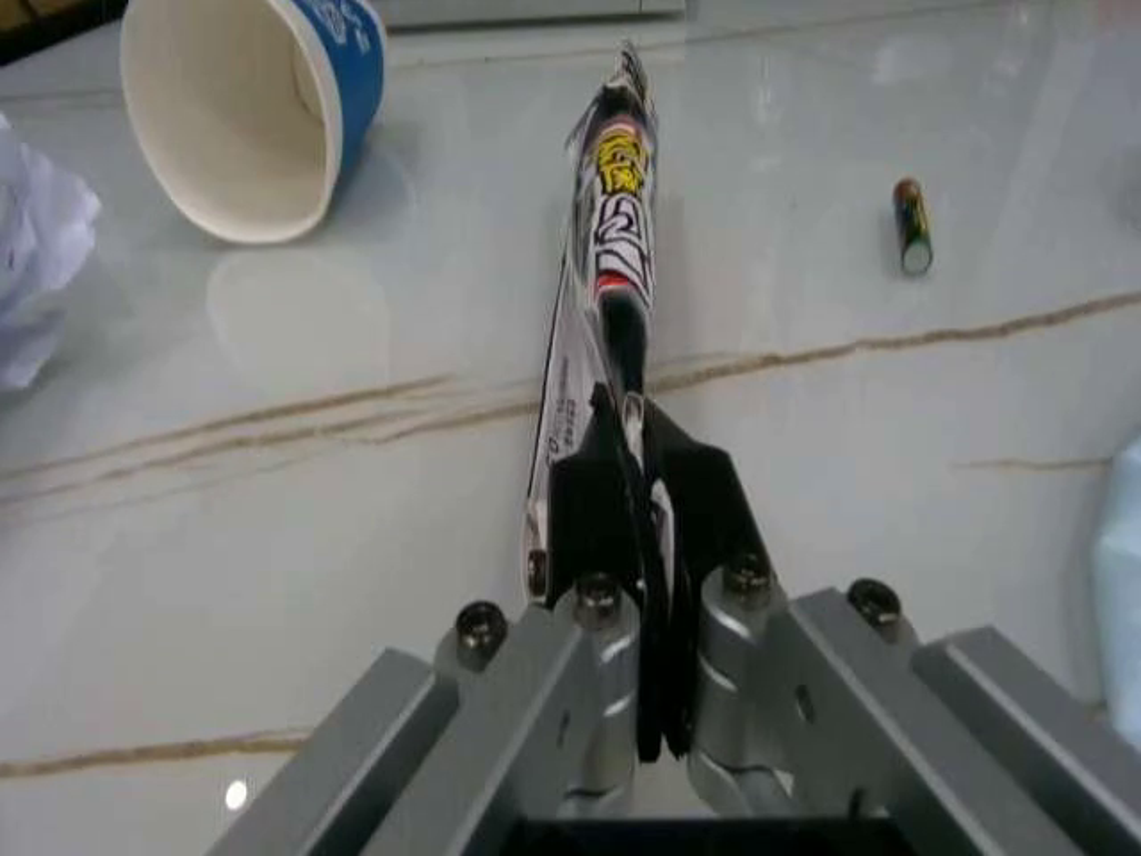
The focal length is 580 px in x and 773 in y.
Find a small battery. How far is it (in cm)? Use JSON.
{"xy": [913, 227], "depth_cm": 19.5}
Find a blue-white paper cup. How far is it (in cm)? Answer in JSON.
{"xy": [239, 61], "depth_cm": 26.4}
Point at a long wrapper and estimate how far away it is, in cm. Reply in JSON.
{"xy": [603, 302], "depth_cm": 14.3}
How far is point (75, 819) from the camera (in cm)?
10.8
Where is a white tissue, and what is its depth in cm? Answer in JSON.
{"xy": [49, 205], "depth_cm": 19.9}
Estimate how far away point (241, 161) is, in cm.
26.7
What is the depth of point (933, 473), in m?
0.14
